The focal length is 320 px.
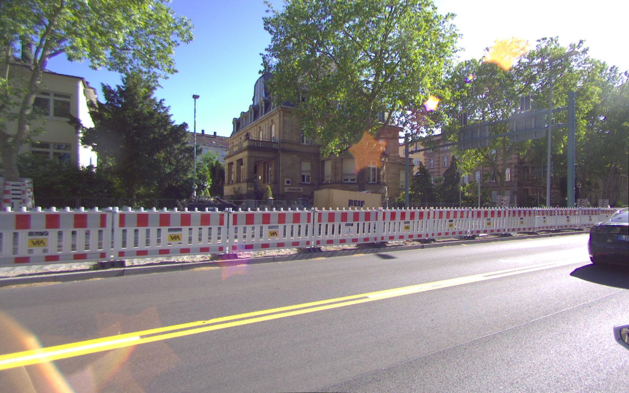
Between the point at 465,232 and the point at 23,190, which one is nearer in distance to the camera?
the point at 465,232

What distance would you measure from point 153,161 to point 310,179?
16.8 metres

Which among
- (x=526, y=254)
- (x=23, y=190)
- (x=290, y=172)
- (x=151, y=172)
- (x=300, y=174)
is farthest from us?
(x=300, y=174)

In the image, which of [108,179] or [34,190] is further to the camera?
[108,179]

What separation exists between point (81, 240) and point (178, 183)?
1224cm

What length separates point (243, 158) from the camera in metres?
32.6

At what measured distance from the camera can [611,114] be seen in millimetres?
42346

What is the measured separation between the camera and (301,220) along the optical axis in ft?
26.8

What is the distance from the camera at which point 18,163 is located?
18732 mm

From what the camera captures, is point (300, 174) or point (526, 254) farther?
point (300, 174)

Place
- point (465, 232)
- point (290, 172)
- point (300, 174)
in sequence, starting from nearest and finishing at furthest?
point (465, 232) → point (290, 172) → point (300, 174)

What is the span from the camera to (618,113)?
43525 millimetres

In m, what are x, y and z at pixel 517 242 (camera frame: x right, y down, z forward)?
(6.90, 1.45, 11.10)

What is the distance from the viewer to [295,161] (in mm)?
33967

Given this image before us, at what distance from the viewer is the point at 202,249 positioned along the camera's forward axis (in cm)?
704

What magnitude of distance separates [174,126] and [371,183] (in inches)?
761

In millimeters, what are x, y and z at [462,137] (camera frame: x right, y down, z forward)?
(11179, -4565, 24713)

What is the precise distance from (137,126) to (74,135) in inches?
244

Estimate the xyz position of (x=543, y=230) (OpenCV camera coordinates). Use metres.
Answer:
(10.05, 1.35, 14.33)

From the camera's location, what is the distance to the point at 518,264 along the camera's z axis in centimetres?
755

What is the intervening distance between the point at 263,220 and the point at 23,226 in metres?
4.35

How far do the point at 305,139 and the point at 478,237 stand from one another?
1020 inches

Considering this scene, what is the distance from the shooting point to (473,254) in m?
8.65
